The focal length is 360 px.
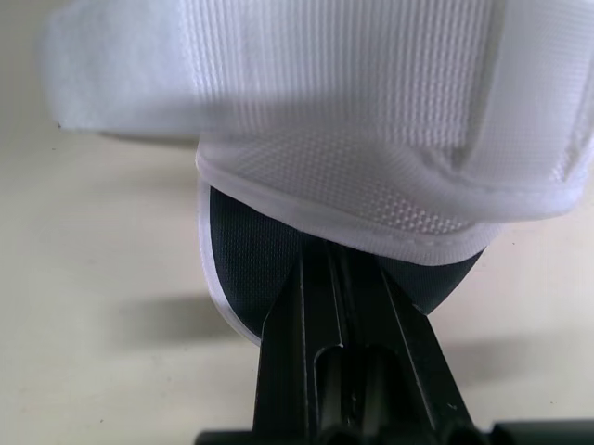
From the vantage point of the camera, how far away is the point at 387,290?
67mm

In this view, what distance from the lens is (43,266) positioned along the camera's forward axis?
0.308 ft

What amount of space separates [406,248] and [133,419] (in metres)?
0.087

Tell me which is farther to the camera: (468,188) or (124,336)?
(124,336)

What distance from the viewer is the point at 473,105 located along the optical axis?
62 mm

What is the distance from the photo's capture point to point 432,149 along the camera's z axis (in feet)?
0.213

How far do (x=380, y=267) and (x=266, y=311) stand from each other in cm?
3.7

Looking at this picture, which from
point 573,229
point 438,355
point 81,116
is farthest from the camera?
point 573,229

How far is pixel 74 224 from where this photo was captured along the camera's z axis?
0.316 feet

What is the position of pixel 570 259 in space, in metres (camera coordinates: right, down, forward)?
(0.093, 0.012, 0.123)

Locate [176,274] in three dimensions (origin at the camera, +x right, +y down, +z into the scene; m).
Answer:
(-0.034, 0.014, 0.101)

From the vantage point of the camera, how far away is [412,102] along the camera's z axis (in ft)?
0.201

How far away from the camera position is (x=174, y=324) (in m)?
0.100

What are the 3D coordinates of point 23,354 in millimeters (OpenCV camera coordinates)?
(-73, 34, 95)

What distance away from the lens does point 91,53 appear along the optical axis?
0.078 m

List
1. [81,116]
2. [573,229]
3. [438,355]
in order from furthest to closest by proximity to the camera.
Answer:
[573,229], [81,116], [438,355]

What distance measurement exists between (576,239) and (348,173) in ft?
0.341

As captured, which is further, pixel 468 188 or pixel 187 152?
pixel 187 152

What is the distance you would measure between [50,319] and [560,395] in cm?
15.5

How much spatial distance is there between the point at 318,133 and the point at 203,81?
0.080ft

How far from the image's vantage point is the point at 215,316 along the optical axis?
0.338 feet

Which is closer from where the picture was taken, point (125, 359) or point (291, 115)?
point (291, 115)

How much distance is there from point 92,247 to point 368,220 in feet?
0.240
